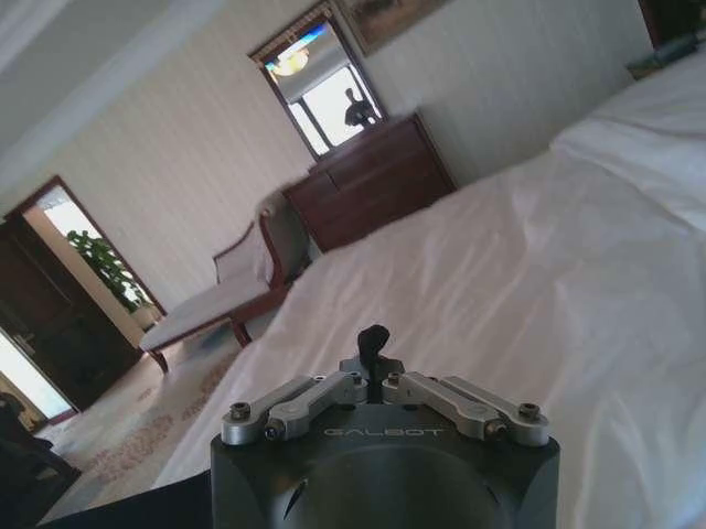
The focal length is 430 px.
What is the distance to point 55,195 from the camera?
4395 mm

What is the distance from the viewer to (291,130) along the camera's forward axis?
362.0 cm

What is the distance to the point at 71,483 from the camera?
295.4 cm

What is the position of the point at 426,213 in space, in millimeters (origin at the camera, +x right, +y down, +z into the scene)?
(295, -209, 1637)

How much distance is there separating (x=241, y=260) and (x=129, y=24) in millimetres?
2043

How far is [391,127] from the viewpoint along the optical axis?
3004 mm

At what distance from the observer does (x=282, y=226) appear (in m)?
3.42

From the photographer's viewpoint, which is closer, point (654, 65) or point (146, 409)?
point (654, 65)

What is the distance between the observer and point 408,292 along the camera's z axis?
3.610 ft

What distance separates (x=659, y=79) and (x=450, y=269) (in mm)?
936

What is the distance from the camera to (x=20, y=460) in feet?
10.22

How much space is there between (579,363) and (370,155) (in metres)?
2.68

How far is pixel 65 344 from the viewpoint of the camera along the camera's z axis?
4.38 m

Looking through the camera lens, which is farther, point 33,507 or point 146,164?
point 146,164

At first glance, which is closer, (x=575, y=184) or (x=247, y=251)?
(x=575, y=184)

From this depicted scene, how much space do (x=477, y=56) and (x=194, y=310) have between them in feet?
10.05

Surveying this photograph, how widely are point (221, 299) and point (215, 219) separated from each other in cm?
86.5

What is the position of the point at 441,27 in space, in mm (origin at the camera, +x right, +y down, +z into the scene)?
(681, -1765, 3126)

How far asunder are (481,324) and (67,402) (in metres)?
4.70

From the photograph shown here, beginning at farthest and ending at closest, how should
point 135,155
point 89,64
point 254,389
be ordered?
point 135,155 → point 89,64 → point 254,389

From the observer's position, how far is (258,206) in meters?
3.17

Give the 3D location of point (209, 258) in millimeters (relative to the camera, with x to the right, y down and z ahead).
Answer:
(-1378, -100, 4276)

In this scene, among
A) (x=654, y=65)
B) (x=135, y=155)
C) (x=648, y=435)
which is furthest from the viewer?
(x=135, y=155)
